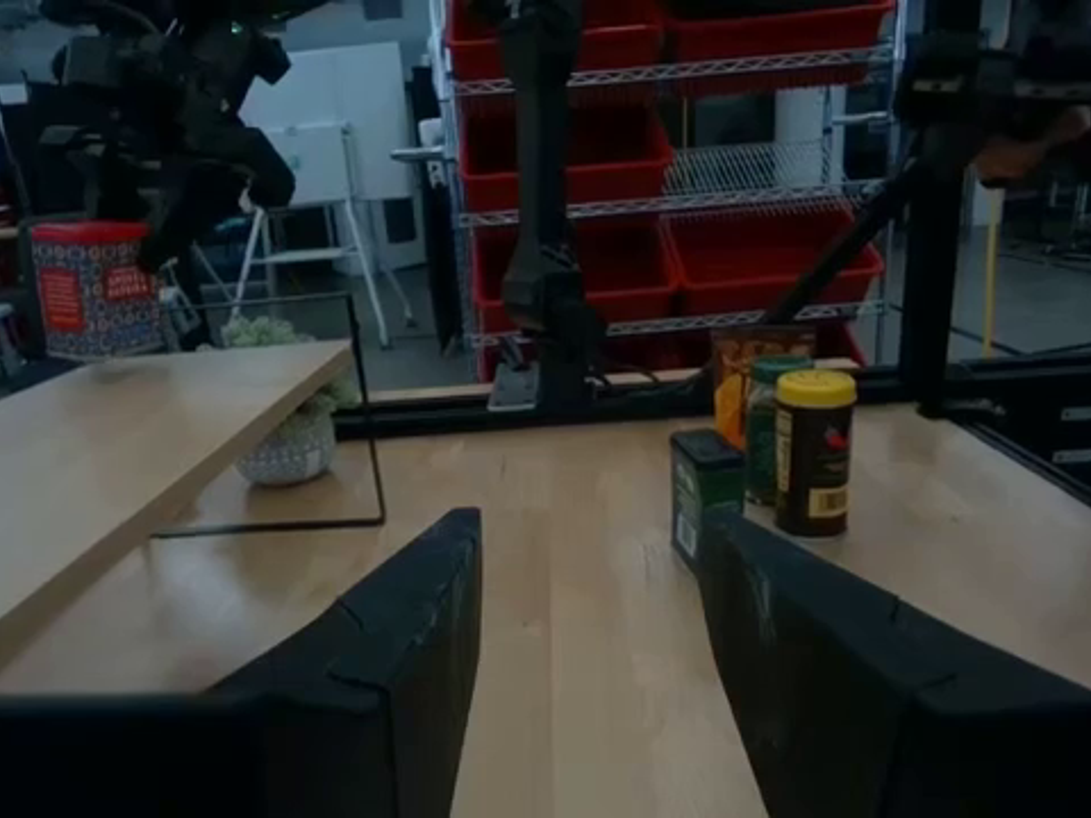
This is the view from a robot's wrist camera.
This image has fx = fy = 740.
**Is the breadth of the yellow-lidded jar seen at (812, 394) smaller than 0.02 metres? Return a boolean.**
false

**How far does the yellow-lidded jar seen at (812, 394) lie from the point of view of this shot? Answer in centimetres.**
48.0

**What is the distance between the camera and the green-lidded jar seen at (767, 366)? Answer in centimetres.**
53.8

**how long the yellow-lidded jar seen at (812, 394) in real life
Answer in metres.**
0.112

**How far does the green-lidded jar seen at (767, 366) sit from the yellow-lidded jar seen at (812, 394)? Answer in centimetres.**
6.3

